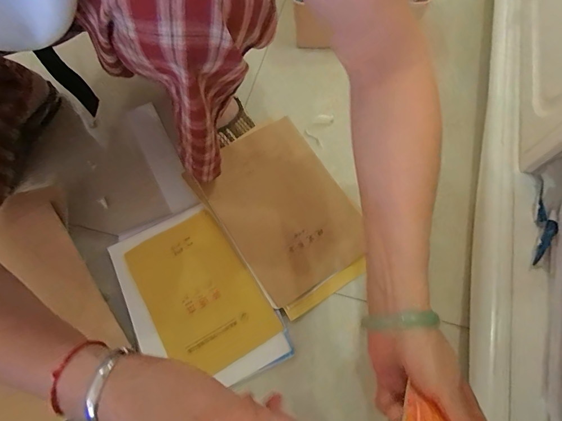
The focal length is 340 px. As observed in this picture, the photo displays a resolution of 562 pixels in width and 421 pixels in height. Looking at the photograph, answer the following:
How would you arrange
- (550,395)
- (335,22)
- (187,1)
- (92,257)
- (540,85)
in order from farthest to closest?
(92,257)
(540,85)
(550,395)
(335,22)
(187,1)

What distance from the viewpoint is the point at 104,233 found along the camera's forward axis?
0.534 meters

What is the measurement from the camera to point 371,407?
444 millimetres

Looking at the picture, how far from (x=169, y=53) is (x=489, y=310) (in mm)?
422

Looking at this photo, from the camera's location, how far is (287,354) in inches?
17.52

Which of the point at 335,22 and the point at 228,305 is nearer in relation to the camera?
the point at 335,22

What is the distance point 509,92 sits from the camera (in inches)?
19.17

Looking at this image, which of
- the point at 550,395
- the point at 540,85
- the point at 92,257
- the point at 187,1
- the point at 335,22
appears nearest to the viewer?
the point at 187,1

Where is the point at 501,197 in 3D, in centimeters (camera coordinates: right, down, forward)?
(27.9, -1.7, 43.0)

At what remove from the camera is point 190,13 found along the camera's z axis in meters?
0.210

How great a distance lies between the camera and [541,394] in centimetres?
33.3

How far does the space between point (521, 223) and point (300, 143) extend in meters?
0.322

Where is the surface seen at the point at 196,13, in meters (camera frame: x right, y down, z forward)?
(-0.052, -0.122, 0.210)

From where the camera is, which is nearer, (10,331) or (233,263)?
(10,331)

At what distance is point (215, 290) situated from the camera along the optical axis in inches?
19.17

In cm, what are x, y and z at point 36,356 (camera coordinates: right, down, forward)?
(-15.5, 9.3, 21.6)

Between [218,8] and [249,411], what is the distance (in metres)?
0.251

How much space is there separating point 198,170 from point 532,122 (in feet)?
1.400

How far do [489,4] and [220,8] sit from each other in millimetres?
753

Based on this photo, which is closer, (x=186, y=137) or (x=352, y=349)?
(x=186, y=137)

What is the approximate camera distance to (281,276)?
0.480m

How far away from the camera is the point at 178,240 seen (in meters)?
0.511
